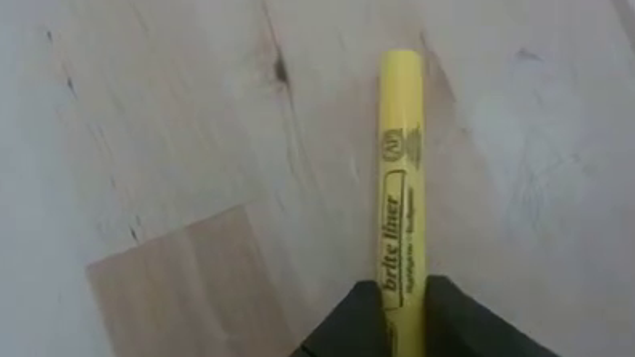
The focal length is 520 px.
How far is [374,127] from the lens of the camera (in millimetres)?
96

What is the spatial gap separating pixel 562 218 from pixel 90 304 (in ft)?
0.292

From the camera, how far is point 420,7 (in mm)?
100

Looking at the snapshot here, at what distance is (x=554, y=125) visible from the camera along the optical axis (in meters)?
0.095

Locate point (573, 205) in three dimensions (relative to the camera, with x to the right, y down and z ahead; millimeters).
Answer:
(47, 5, 93)

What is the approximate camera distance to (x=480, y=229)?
93 mm

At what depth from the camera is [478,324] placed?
8.1 cm

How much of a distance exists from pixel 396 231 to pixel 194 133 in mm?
43

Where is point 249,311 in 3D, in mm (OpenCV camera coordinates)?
(-12, 25, 96)

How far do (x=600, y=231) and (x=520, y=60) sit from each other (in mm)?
35

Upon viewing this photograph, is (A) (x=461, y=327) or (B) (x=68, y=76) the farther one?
(B) (x=68, y=76)

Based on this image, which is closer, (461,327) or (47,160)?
(461,327)

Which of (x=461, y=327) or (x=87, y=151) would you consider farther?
(x=87, y=151)

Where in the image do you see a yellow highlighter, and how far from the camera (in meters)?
(400, 178), 0.090 meters

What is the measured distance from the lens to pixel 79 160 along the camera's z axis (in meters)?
0.103

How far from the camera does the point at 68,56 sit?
106 mm

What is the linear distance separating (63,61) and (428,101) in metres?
0.071

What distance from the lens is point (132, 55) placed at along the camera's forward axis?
105 mm
